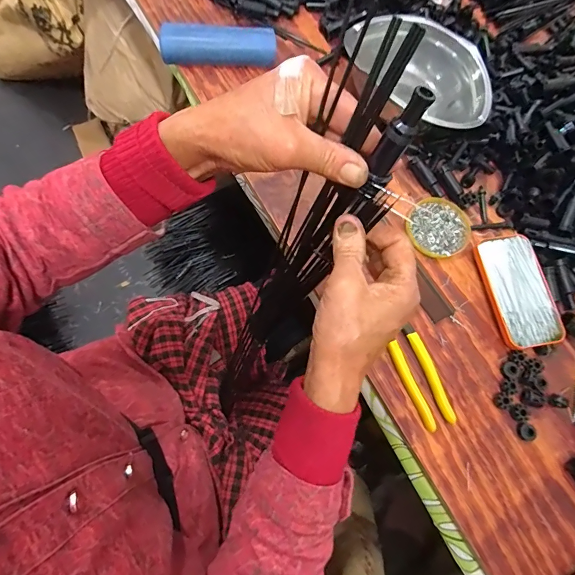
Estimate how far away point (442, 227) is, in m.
0.50
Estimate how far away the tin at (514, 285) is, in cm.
47.6
